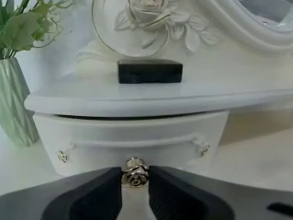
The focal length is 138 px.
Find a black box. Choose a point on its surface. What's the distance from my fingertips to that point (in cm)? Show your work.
Where the fingertips would meet: at (142, 161), depth ≈ 11.0 cm
Black box: at (151, 71), depth ≈ 12.4 cm
Ahead = object depth - fingertip depth = 12.4 - 11.0 = 1.4 cm
Right of the fingertips ≈ 0.8 cm
Down from the fingertips ≈ -7.8 cm
Distance = √(ahead² + right² + down²) = √(1.4² + 0.8² + (-7.8)²) = 8.0 cm
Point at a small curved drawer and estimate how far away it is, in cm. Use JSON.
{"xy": [131, 135], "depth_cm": 10.3}
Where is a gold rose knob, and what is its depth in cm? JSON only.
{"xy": [135, 172], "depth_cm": 9.9}
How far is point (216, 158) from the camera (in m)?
0.153
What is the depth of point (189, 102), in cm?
9.5
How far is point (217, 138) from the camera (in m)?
0.118
